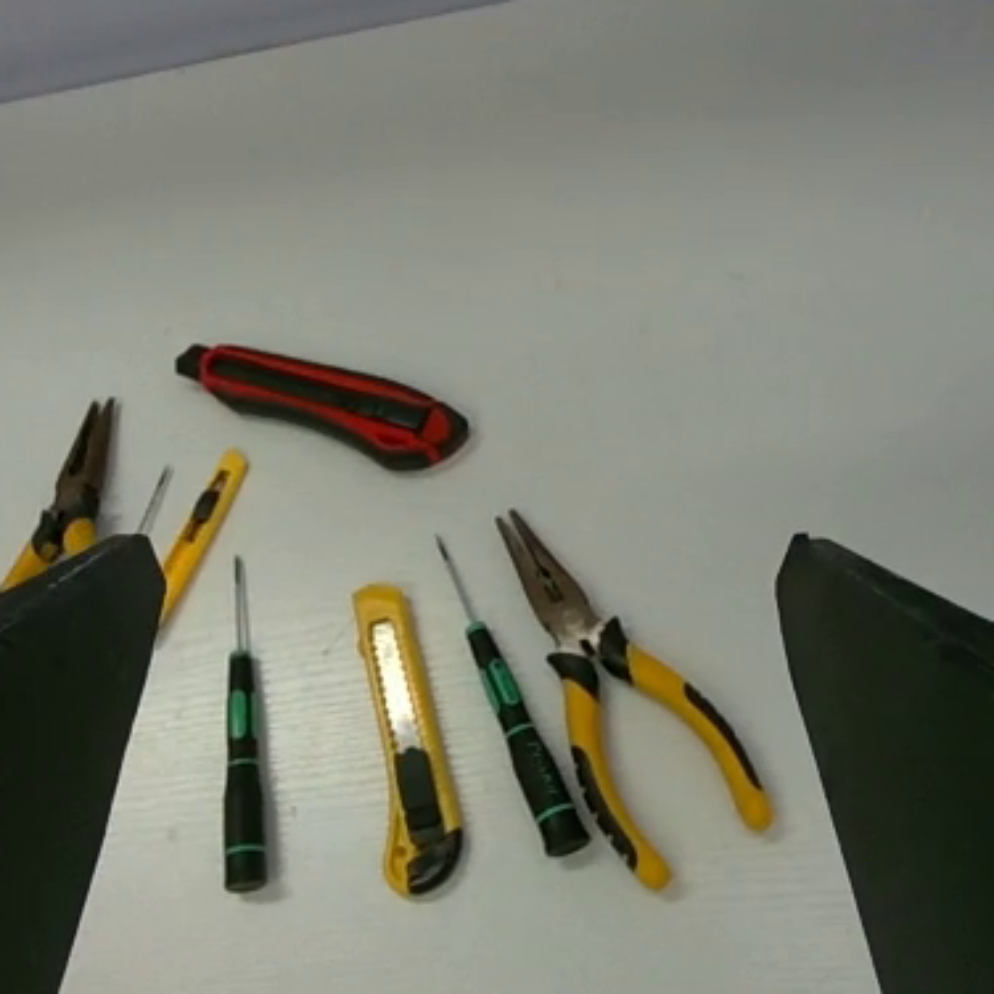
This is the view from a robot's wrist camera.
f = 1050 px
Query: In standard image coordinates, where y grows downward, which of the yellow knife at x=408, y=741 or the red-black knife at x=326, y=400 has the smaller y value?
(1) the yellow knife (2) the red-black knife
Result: (2)
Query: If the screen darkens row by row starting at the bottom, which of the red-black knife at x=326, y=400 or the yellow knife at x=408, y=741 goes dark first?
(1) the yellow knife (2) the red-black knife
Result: (1)
